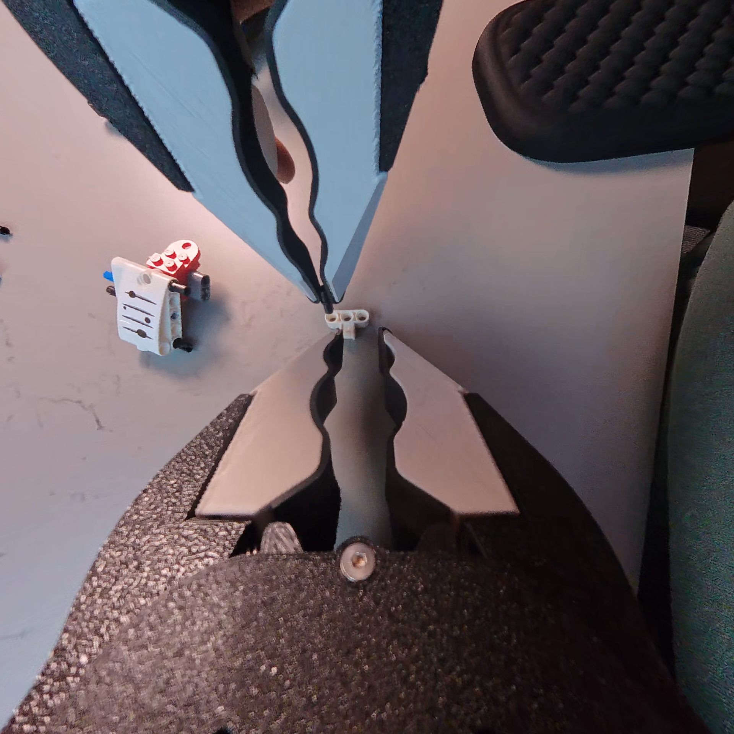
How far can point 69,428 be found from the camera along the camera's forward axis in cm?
15.7

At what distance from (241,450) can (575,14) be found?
32.4 cm

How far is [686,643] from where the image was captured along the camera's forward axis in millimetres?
105

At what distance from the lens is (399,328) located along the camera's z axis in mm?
168

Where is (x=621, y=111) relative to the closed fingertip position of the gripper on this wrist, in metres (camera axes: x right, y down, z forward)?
(0.147, -0.133, 0.025)

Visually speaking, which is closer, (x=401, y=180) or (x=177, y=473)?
(x=177, y=473)

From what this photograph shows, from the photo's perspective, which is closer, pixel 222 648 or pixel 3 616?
pixel 222 648

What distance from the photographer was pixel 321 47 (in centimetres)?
6.9

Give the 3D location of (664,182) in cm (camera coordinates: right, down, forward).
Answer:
(18.2, -11.3, 18.8)

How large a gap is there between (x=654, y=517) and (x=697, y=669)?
0.05 metres

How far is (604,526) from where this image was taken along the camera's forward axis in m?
0.14

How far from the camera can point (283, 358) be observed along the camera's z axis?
0.543ft

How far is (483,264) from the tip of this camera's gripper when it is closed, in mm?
84

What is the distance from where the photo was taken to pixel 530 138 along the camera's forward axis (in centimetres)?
18.8

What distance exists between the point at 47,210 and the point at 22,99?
104mm

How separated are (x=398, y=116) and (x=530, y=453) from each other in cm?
9.3

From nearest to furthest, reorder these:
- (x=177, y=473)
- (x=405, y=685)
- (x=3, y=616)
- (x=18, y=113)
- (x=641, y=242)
(x=405, y=685) < (x=177, y=473) < (x=3, y=616) < (x=641, y=242) < (x=18, y=113)

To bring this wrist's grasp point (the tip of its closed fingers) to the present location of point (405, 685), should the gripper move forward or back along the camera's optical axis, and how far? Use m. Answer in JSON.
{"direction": "back", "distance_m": 0.113}

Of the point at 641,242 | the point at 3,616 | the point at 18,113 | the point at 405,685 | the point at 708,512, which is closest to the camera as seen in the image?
the point at 405,685

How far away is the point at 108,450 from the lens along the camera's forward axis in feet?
0.51

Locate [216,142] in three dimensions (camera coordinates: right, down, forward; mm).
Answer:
(-42, -62, 85)

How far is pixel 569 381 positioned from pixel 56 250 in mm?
302

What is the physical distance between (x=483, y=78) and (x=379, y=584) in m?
0.28

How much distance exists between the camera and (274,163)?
125 mm

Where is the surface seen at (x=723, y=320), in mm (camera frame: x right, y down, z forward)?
(146, -19, 126)

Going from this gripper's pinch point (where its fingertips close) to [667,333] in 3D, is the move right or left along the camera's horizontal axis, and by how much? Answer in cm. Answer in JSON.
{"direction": "right", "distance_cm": 16.0}

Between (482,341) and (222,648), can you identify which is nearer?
(222,648)
